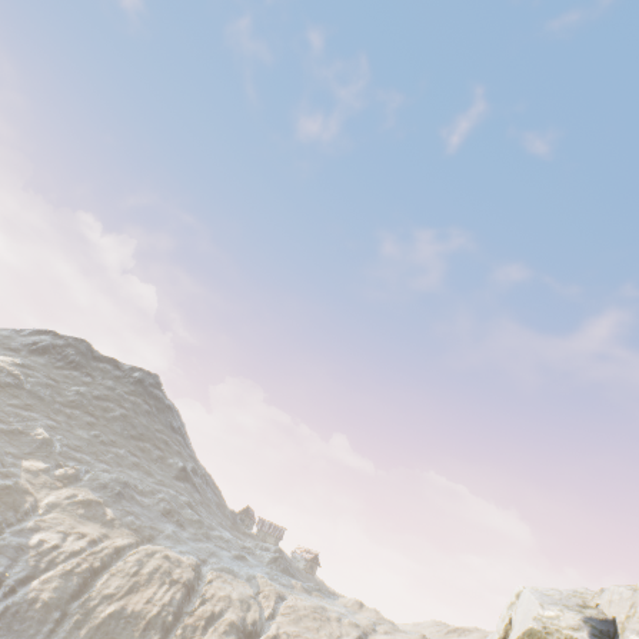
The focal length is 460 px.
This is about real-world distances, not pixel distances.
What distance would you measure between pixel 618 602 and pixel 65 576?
142 ft

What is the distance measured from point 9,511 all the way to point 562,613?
5100 centimetres

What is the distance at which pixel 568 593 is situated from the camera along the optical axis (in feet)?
90.0

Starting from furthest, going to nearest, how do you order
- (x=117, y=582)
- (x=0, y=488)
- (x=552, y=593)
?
(x=0, y=488), (x=117, y=582), (x=552, y=593)

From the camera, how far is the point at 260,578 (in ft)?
205

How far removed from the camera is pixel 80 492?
193 feet

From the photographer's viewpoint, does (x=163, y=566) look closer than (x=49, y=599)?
No

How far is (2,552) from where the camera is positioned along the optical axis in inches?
1519

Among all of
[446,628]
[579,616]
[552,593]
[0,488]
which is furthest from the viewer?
[446,628]

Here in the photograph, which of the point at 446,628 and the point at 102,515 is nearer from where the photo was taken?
the point at 102,515

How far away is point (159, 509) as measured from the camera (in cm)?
7084

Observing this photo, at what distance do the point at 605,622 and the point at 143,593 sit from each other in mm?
39578

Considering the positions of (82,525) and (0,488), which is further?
(82,525)

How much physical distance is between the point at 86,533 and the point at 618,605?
50.4 metres

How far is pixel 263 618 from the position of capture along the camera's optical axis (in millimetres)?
50905

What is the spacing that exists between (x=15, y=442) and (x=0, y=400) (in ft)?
47.0

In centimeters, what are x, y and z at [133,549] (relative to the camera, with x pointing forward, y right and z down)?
(5326, -2338, 2884)

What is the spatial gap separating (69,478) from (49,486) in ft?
16.9

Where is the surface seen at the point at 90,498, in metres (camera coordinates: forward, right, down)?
(57.92, -31.46, 24.60)

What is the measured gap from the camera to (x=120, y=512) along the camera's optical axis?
60.0m

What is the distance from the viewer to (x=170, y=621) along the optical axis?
4146 centimetres

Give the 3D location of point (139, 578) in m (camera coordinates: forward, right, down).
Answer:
(45.44, -19.35, 27.66)

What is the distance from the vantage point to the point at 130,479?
75075 mm
